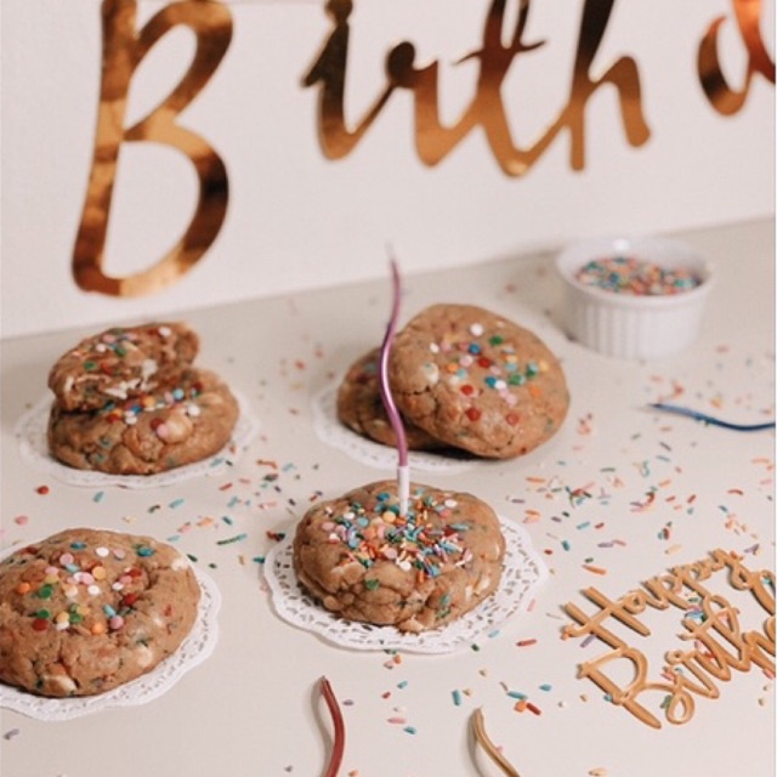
Input: Quick question, how long is the white paper doily near (391, 637)? Reply in plain English.
Output: It measures roughly 10.8 centimeters.
Input: Check whether the width of the white ceramic ramekin near (630, 310) is under 4 centimeters. (yes/no)
Output: no
Input: Which one is closer up, the white ceramic ramekin near (630, 310) or the round cookie near (401, 556)? Reply in plain English.
Output: That would be the round cookie.
Input: Looking at the picture, what's the actual width of the pink candle? Reply in plain English.
Output: My estimate is 0.4 centimeters.
